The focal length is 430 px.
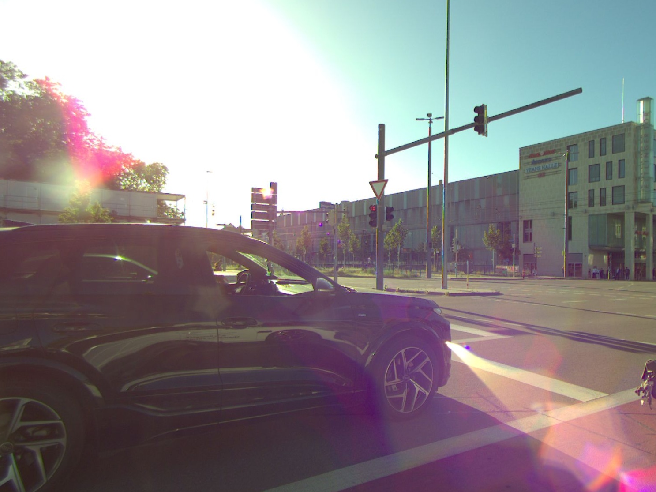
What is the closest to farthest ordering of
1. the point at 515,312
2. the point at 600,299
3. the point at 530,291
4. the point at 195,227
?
1. the point at 195,227
2. the point at 515,312
3. the point at 600,299
4. the point at 530,291

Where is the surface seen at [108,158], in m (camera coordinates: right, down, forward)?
(-26.23, -10.04, 54.43)

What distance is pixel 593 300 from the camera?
47.9 feet

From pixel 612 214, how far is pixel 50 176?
7348 centimetres

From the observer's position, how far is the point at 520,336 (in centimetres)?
769

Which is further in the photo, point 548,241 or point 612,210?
point 548,241

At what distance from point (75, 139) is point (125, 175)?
42.5 ft

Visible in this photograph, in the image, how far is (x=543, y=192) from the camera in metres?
68.1

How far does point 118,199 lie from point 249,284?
46.0 m

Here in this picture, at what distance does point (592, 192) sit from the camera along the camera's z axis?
61.5m

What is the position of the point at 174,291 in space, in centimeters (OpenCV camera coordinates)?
(-100, 29, 294)

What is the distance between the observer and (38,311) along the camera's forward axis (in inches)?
103

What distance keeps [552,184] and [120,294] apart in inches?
2929

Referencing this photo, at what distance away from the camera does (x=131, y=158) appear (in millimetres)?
68903

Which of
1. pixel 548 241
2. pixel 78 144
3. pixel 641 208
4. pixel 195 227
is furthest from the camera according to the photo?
pixel 548 241

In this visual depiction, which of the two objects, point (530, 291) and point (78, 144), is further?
point (78, 144)

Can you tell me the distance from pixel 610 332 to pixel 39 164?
55.4 metres

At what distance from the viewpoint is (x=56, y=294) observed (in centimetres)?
286

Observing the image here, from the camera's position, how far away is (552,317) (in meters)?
10.1

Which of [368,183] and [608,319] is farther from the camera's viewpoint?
[368,183]

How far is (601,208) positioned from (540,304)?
2283 inches

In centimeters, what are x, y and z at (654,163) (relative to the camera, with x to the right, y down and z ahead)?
(4824, -1168, 6110)

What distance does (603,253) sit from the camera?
65.1 m
